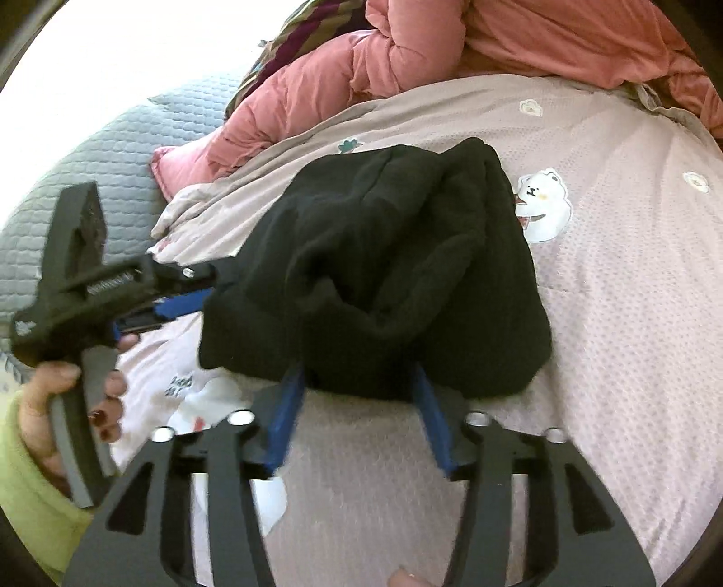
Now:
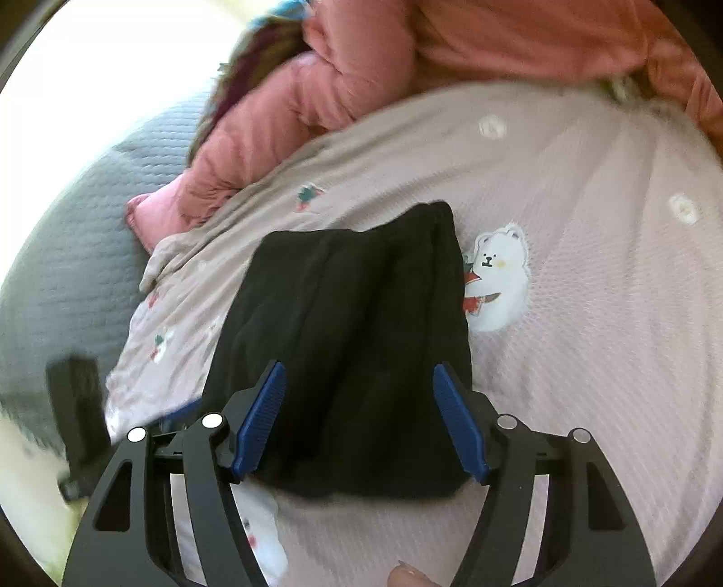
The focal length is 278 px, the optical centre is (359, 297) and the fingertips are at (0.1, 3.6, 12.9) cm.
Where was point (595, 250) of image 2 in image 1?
[624, 195]
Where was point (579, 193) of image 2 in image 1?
[607, 157]
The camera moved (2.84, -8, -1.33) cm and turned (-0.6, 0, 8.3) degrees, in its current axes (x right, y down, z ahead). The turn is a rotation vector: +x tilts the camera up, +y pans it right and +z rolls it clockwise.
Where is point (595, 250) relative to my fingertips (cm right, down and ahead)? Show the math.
In image 1: (624, 195)
Lens distortion: too large to triangulate
Depth ≈ 14.2 cm
Right of the camera ≈ 16.8 cm
Down from the camera ≈ -3.3 cm
From the fingertips = (right, down, depth) - fingertips = (16.8, -3.3, 14.2) - (0.1, 3.6, 12.9) = (16.7, -6.9, 1.3) cm
Would the fingertips close on that exact spot? no
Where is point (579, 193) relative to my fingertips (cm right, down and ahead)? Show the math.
In image 1: (607, 157)
Lens distortion: too large to triangulate
Depth ≈ 16.6 cm
Right of the camera ≈ 18.4 cm
Down from the camera ≈ -8.7 cm
From the fingertips = (right, down, depth) - fingertips = (18.4, -8.7, 16.6) - (0.1, 3.6, 12.9) = (18.3, -12.3, 3.7) cm
Would the fingertips close on that exact spot? no
